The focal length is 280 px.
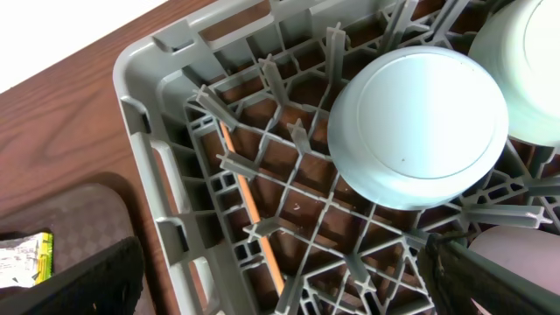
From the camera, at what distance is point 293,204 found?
0.273 meters

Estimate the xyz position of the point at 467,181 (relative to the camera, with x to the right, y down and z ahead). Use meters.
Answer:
(0.115, 0.015, 0.169)

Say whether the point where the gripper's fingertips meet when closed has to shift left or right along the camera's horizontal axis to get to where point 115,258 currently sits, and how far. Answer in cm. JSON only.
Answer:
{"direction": "left", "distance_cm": 4.8}

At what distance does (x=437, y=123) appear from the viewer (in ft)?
0.569

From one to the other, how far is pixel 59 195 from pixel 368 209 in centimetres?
32.6

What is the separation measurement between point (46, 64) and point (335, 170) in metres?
0.373

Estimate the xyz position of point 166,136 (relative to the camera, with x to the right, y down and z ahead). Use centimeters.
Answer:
(-9.5, -1.7, 24.2)

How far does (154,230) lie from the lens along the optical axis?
292mm

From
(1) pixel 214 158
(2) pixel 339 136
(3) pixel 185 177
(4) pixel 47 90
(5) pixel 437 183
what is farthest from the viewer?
(4) pixel 47 90

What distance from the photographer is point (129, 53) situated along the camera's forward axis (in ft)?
0.710

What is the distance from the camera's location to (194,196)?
0.809ft

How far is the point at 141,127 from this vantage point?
215 millimetres

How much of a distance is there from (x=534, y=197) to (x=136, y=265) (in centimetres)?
28.6

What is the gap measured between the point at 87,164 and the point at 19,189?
0.092 meters

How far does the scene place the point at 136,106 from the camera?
0.221 meters

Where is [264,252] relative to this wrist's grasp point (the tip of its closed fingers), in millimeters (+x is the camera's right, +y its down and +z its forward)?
(-11, 49, 153)

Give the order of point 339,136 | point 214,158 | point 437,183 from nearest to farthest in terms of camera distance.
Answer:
point 437,183
point 339,136
point 214,158

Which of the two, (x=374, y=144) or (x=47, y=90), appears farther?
(x=47, y=90)

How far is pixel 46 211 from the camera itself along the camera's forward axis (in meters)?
0.311

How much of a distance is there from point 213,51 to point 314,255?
204 millimetres

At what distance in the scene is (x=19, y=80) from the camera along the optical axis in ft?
1.157

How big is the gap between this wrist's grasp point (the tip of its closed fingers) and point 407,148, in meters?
0.120

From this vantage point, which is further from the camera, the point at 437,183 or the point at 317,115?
the point at 317,115

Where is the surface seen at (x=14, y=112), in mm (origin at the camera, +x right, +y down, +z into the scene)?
(-328, -55, 351)

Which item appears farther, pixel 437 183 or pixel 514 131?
pixel 514 131

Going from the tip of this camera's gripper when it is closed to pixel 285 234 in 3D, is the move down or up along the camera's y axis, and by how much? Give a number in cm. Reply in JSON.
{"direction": "down", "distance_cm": 3.8}

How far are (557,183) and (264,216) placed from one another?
0.773ft
